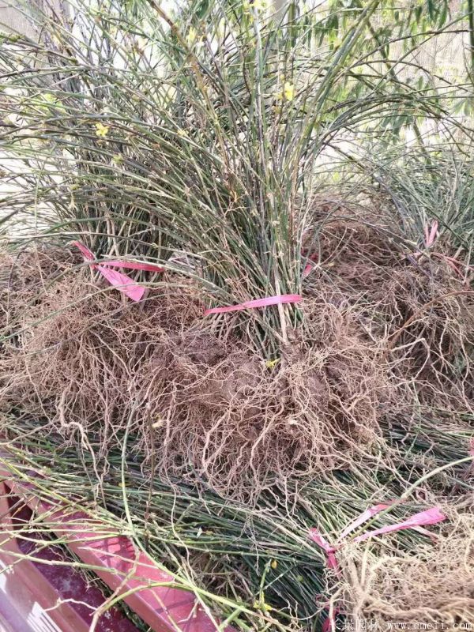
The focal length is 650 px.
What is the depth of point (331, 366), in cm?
97.4
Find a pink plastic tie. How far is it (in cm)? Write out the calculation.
Pixel: (369, 513)
Endpoints: (317, 543), (440, 512)
Span in the image = √((440 - 317)² + (543 - 512)²) = 127 px
Real span ≈ 17.0 cm
Depth = focal length · real span / span in the image = 650 · 17.0 / 127 = 87.0 cm
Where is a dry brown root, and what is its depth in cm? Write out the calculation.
Pixel: (265, 405)
Endpoints: (154, 424), (389, 386)
Span in the image = √((389 - 154)² + (424 - 386)²) = 238 px
Real span ≈ 34.9 cm
Depth = focal length · real span / span in the image = 650 · 34.9 / 238 = 95.3 cm
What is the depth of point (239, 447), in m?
0.95
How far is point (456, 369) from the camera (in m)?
1.16
